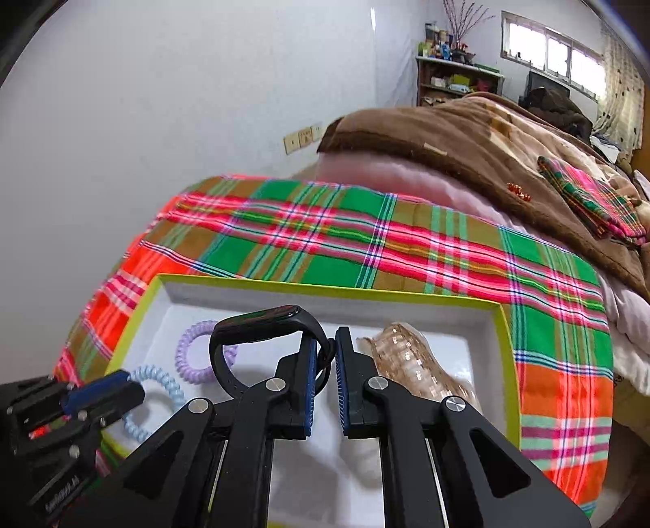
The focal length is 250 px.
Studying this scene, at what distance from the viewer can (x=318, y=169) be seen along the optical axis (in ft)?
1.461

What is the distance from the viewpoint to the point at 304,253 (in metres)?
0.230

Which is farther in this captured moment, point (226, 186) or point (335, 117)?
point (335, 117)

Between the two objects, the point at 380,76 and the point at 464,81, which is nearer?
the point at 380,76

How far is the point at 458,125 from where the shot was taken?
411 mm

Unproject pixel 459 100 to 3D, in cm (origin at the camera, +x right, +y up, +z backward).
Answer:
(51.4, 64.7, -66.9)

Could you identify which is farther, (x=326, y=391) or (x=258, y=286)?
(x=258, y=286)

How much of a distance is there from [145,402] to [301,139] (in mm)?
1188

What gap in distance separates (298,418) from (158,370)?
0.366ft

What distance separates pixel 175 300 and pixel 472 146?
51.7cm

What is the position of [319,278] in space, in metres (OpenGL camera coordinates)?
(-0.003, -0.005, -0.208)

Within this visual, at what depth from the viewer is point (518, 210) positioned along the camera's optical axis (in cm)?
28.9

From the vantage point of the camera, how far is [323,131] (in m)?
1.147

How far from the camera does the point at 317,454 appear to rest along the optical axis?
11.9 centimetres

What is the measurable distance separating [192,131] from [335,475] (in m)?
0.946

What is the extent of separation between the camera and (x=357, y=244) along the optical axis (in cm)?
22.9

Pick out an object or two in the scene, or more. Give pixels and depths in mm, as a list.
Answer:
- black wristband (264, 325): 108 mm

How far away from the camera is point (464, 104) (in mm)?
604
